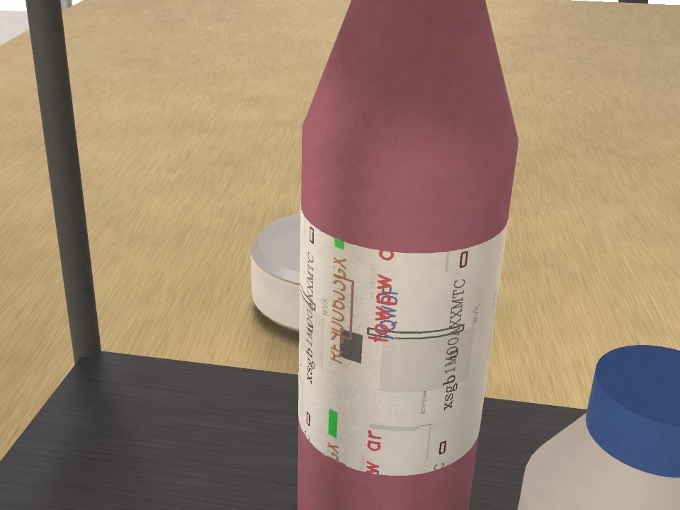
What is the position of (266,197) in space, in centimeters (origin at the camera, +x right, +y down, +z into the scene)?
(-5.0, -4.0, 57.6)

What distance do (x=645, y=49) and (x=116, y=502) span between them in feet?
2.97

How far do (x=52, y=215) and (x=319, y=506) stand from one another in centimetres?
33.8

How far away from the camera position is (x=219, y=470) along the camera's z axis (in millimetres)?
310

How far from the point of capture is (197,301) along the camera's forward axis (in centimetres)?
44.9

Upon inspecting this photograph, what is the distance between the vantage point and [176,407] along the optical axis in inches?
13.47

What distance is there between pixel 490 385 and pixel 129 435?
0.541 feet

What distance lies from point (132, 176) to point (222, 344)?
23.1cm

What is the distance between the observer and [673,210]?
57.9cm

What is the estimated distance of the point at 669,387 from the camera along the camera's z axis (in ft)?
0.59

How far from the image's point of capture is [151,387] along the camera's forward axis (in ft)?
1.16

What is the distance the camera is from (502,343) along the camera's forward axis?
422 millimetres

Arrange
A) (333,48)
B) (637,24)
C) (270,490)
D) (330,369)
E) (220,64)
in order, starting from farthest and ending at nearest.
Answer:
(637,24)
(220,64)
(270,490)
(330,369)
(333,48)

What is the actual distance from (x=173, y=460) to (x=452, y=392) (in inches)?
4.88

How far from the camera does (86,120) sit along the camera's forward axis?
27.84 inches

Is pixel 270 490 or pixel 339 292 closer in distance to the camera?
pixel 339 292

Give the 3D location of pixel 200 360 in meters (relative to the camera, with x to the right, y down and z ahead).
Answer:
(-0.067, 0.050, 0.401)

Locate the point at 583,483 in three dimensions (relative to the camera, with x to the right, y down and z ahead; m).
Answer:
(0.053, 0.050, 0.183)

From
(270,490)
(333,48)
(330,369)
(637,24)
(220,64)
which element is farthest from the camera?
(637,24)

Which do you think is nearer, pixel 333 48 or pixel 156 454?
pixel 333 48

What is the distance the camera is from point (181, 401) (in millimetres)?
346

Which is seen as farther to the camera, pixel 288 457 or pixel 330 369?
pixel 288 457

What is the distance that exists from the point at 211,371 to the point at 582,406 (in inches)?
6.55
